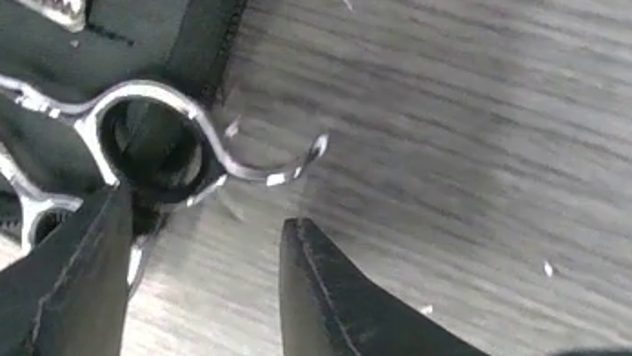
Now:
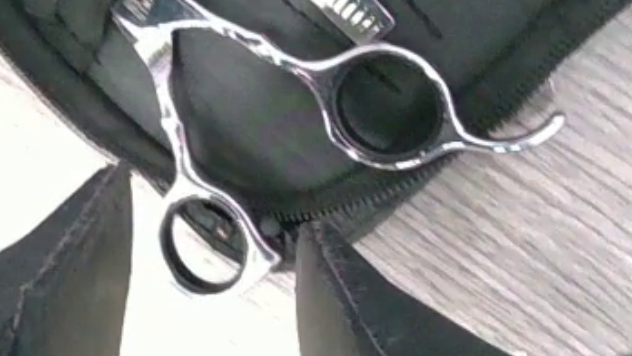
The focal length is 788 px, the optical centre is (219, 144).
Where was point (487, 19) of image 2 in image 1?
out of view
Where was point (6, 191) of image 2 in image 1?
out of view
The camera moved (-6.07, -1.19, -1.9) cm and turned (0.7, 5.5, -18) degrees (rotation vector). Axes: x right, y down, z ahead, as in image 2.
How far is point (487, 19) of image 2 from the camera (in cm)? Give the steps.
Same point in image 1: out of view, so can't triangulate
Depth: about 15.1 cm
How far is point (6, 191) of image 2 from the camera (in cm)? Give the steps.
Same point in image 1: out of view, so can't triangulate
Depth: about 21.3 cm
